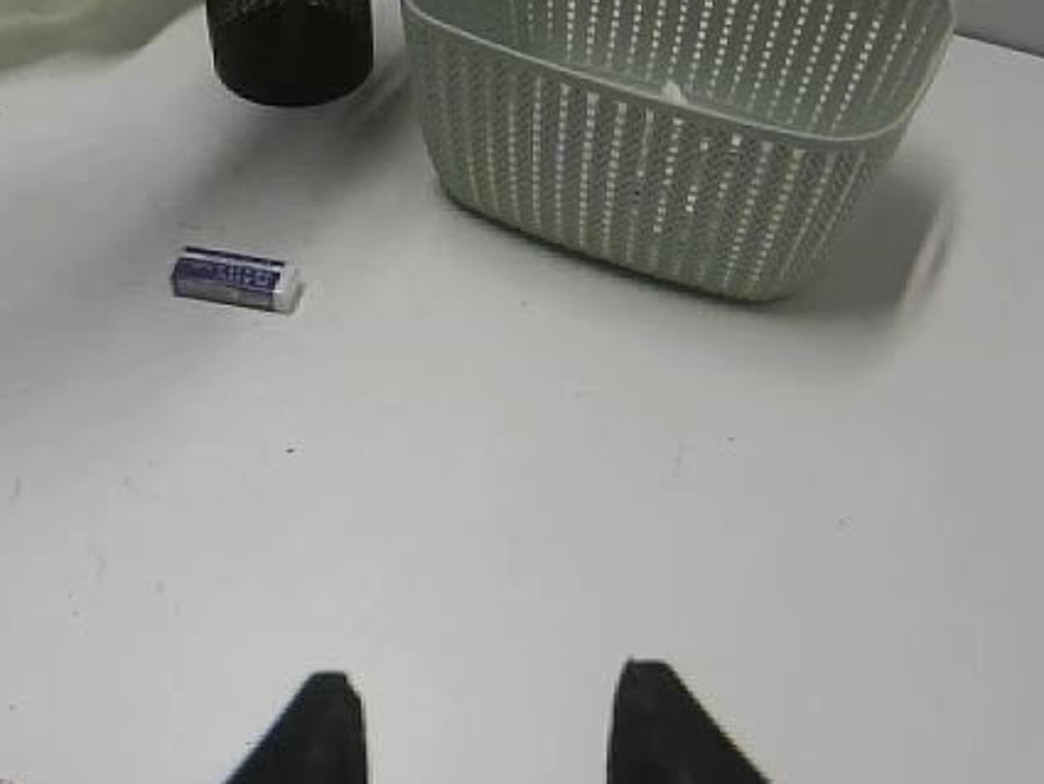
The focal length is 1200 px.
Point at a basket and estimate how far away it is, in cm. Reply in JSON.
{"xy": [684, 124], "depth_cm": 43.2}
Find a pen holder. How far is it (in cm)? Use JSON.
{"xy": [291, 25], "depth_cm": 54.7}
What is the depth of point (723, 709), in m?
0.380
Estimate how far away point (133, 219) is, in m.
0.515
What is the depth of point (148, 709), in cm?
37.2
